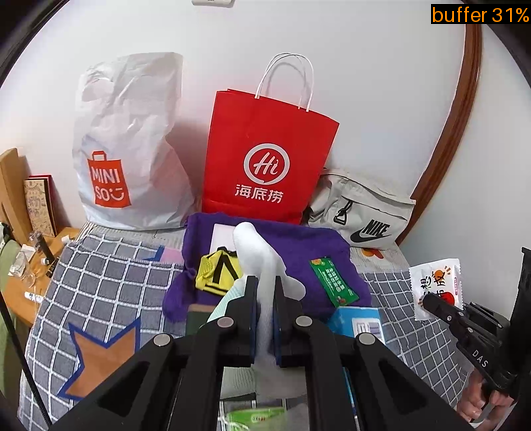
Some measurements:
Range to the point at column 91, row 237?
0.301 metres
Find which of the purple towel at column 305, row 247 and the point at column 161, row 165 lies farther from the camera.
the purple towel at column 305, row 247
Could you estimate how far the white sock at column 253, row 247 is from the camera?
0.119 metres
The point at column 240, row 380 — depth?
0.091 metres
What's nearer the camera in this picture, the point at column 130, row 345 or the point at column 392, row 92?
the point at column 130, row 345
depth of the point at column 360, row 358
0.055 metres
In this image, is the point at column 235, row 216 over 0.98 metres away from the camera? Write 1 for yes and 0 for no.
0
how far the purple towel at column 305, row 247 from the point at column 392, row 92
0.495 metres
